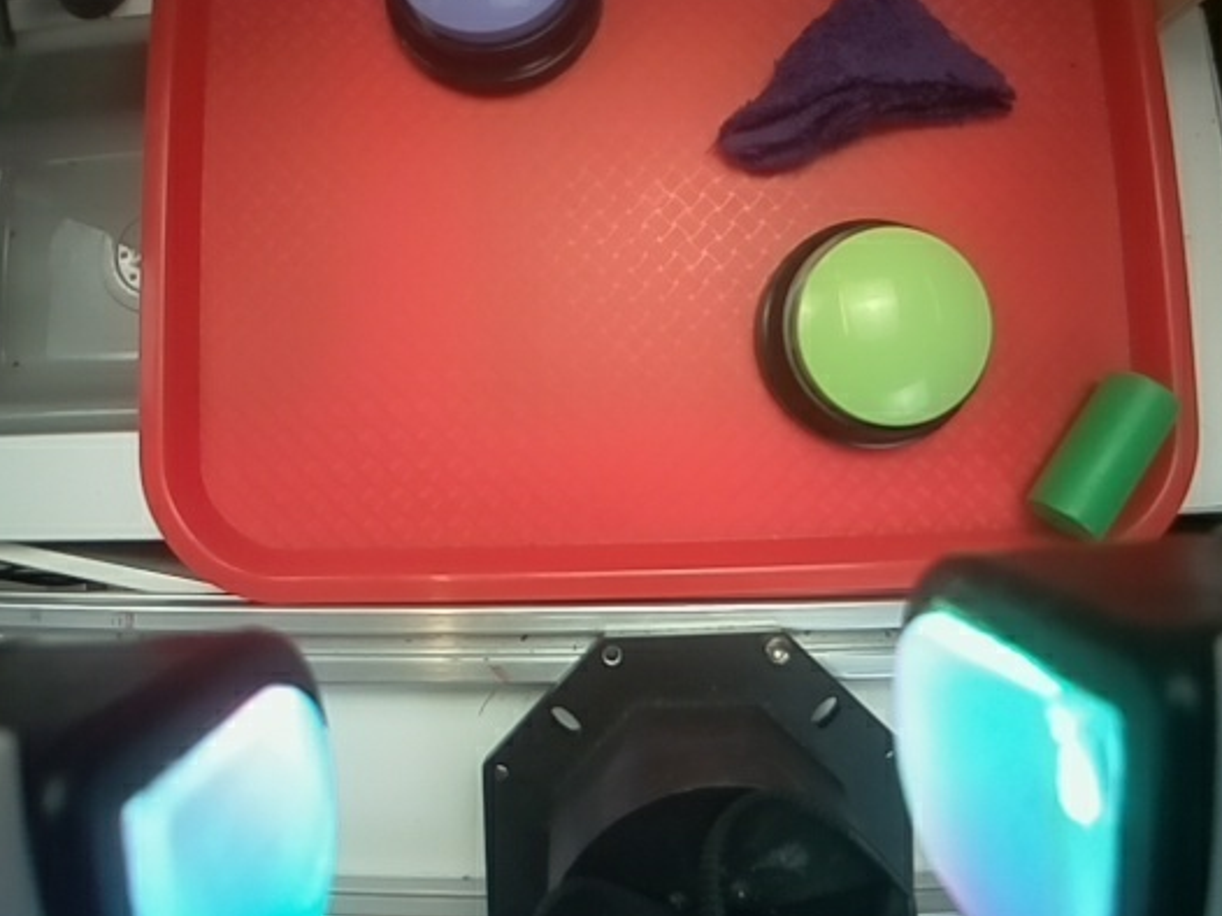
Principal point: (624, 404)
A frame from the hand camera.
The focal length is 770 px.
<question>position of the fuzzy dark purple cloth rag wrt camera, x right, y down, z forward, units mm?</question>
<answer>95, -127, 284</answer>
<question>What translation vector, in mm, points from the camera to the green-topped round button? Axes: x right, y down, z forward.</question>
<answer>93, -32, 270</answer>
